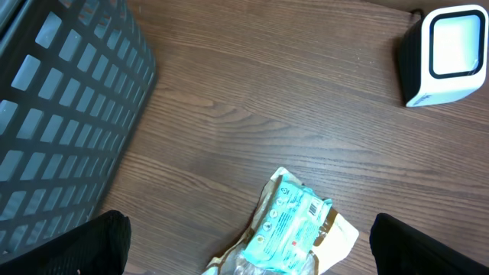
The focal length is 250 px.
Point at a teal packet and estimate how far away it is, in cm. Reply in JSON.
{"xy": [279, 247], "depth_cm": 32.9}
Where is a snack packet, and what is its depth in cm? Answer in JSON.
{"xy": [299, 237], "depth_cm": 33.2}
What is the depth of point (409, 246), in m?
0.073
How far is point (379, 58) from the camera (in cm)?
41.5
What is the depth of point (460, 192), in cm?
37.7
